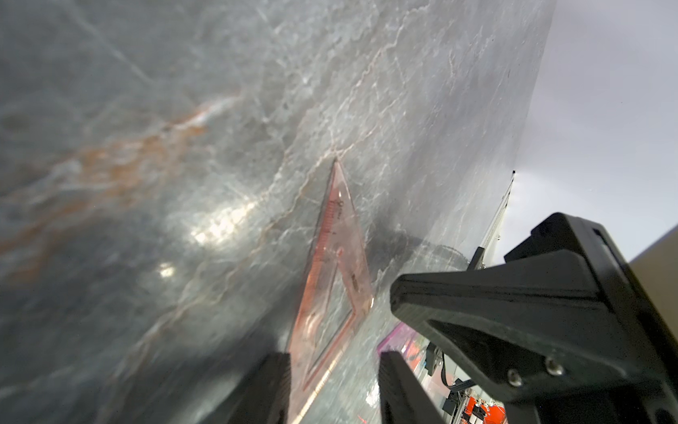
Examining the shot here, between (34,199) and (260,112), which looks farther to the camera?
(260,112)

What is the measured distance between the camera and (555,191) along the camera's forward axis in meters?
0.518

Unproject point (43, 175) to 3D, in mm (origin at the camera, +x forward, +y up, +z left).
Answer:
(37, 5, 43)

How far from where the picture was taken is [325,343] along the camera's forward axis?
0.118 m

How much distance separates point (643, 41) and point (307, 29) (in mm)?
508

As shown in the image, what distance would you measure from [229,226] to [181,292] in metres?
0.017

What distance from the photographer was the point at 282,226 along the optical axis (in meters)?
0.078

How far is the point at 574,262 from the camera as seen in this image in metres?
0.112

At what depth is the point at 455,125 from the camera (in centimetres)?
17.6

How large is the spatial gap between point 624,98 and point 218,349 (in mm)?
567

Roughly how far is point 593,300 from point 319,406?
0.121m

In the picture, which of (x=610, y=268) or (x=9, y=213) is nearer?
(x=9, y=213)

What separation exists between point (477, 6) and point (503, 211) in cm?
49.2

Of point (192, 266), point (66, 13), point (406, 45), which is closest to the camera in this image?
point (66, 13)

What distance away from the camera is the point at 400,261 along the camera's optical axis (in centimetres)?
16.5

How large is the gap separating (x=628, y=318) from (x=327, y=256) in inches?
4.12

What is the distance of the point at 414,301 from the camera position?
0.110 metres

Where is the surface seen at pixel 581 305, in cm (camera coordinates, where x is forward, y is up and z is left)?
(10.0, -3.1, -8.6)

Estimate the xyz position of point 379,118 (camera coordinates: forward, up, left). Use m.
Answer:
(0.104, 0.033, -0.015)

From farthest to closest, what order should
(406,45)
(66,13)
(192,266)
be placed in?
(406,45) → (192,266) → (66,13)

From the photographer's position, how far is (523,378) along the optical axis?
4.41 inches

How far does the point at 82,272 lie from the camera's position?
44 millimetres

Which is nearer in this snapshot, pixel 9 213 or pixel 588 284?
pixel 9 213
